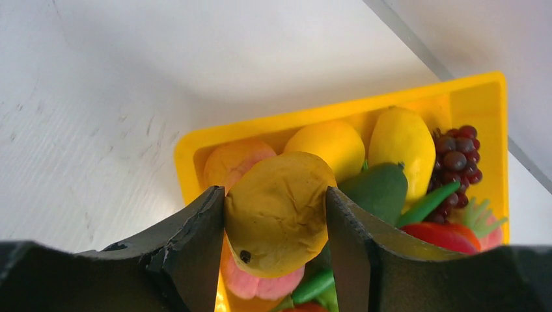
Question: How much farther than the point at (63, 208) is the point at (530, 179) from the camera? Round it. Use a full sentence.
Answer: Along the viewing axis, the point at (530, 179) lies beyond the point at (63, 208) by 11 inches.

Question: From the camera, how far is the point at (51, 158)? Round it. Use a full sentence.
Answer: From where the picture was taken, the point at (51, 158) is about 8 inches away.

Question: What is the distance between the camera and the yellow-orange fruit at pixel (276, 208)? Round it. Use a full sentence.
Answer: Relative to the camera, the yellow-orange fruit at pixel (276, 208) sits at a depth of 5 inches.

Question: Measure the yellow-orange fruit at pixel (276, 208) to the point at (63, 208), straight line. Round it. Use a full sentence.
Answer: The distance of the yellow-orange fruit at pixel (276, 208) from the point at (63, 208) is about 7 inches.

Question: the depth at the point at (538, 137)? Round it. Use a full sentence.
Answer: Along the camera's viewing axis, the point at (538, 137) is 16 inches out.

